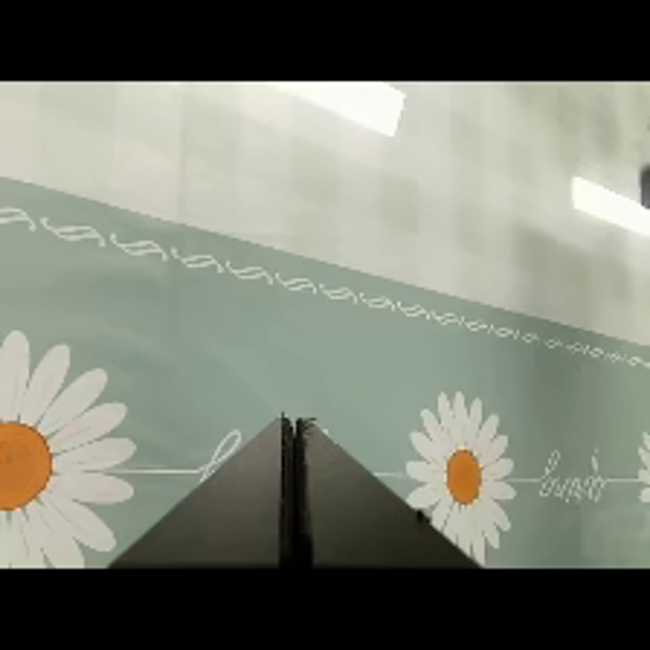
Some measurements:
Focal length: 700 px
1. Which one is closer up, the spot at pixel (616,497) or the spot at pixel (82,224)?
The spot at pixel (82,224)
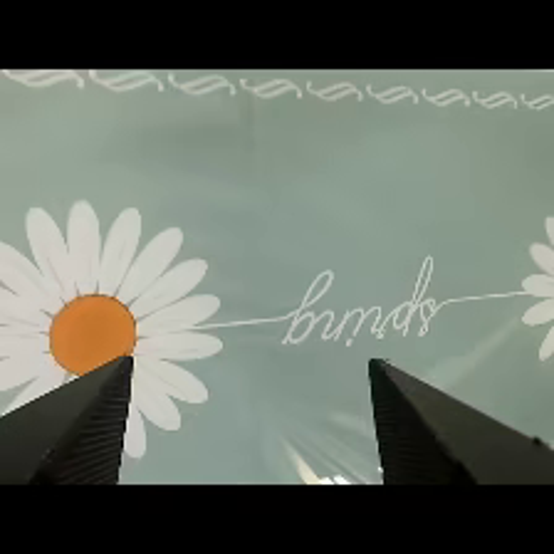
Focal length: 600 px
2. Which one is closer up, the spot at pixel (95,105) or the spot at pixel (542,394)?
The spot at pixel (95,105)
